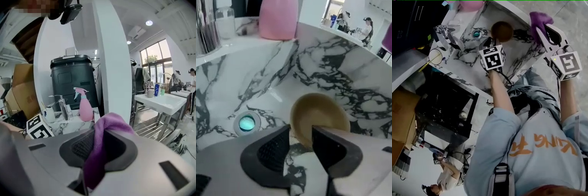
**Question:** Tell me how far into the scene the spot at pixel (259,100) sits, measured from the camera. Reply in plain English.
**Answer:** The picture puts the spot at pixel (259,100) at a depth of 204 millimeters.

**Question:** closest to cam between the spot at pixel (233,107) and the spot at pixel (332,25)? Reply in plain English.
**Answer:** Between the spot at pixel (332,25) and the spot at pixel (233,107), the nearer to the camera turns out to be the spot at pixel (233,107).

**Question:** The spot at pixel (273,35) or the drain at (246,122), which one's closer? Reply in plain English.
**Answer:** Between the spot at pixel (273,35) and the drain at (246,122), the nearer to the camera turns out to be the spot at pixel (273,35).

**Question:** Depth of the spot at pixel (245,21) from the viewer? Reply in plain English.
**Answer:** The camera is separated from the spot at pixel (245,21) by 120 millimeters.

